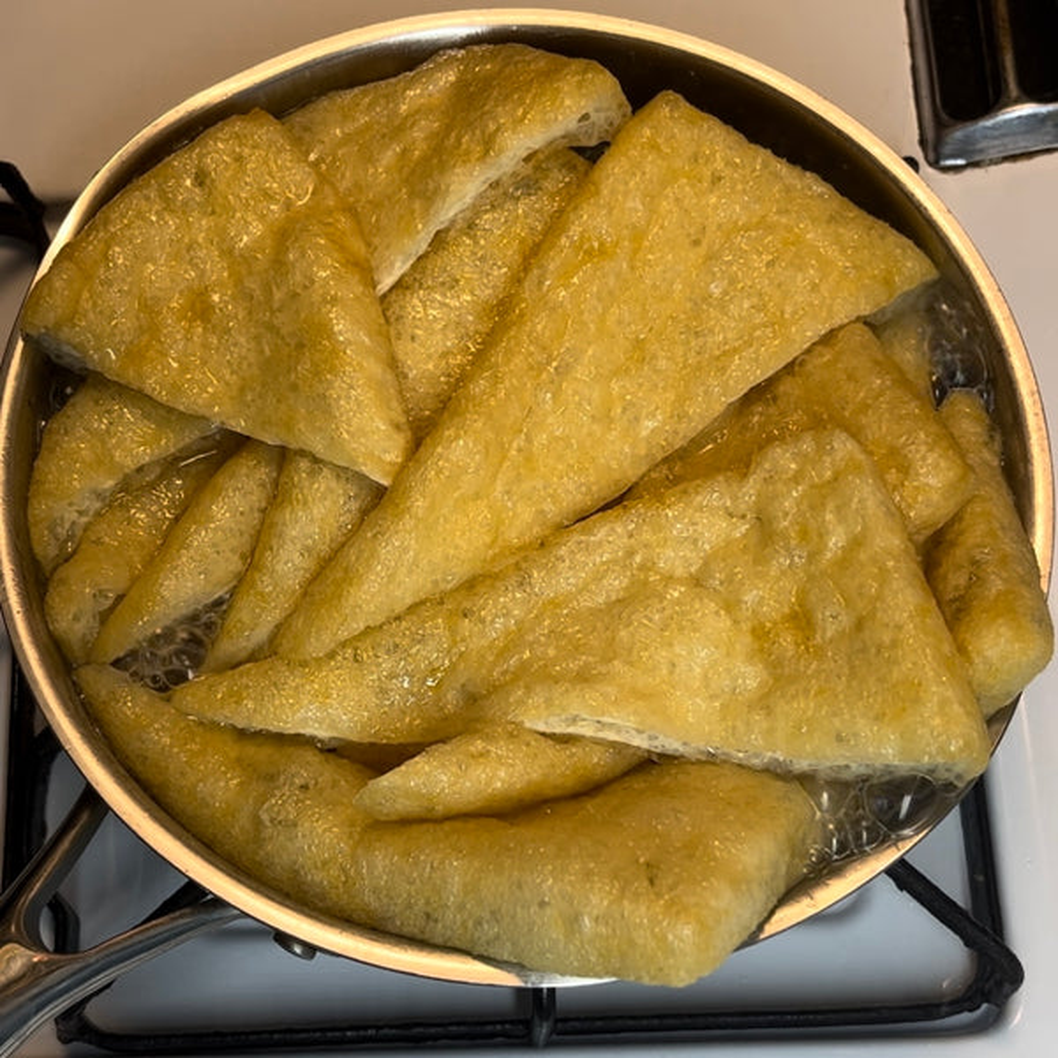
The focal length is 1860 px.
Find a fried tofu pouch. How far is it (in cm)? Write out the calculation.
Pixel: (672, 635)
Edges: (171, 699), (933, 607)
Size in the image = sqrt((933 - 171)^2 + (699 - 607)^2) = 768 px
Actual size ≈ 18.0 cm
Depth = focal length * actual size / size in the image = 1860 * 18.0 / 768 = 43.6 cm
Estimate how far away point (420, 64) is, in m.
0.506
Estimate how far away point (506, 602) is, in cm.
43.8
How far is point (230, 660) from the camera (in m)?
0.457
